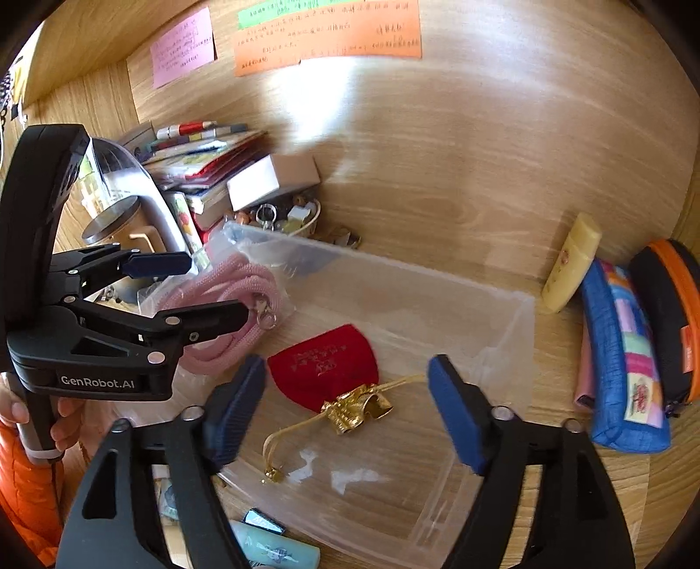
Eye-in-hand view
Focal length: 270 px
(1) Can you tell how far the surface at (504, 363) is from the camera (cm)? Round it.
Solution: About 16 centimeters.
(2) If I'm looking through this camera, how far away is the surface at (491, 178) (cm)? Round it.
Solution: About 21 centimeters.
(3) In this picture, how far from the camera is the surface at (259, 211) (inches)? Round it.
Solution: About 10 inches.
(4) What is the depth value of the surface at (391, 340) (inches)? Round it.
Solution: About 9 inches.
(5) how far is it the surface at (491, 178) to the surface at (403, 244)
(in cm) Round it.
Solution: About 13 centimeters.
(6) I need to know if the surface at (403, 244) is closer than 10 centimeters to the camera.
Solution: No.
